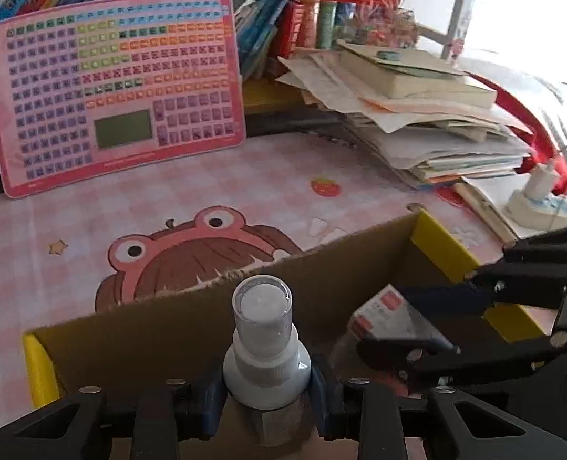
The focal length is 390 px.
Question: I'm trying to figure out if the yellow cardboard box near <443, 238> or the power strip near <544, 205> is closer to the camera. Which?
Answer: yellow cardboard box

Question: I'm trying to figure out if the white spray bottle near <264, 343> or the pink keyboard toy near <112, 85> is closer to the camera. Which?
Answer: white spray bottle

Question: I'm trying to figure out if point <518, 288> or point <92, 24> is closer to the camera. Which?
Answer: point <518, 288>

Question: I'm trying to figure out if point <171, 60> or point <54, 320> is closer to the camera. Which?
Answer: point <54, 320>

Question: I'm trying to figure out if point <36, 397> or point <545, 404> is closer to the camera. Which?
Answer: point <545, 404>

